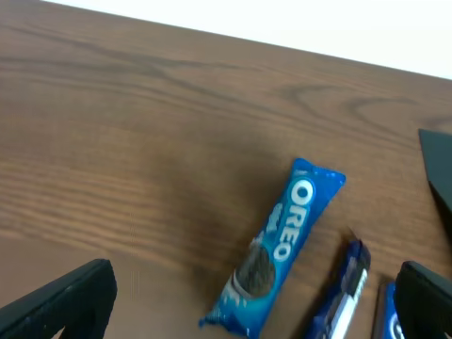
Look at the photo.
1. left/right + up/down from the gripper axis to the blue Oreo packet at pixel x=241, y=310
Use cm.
0.8 left, 12.8 down
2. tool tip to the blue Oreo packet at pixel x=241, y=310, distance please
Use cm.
15.8
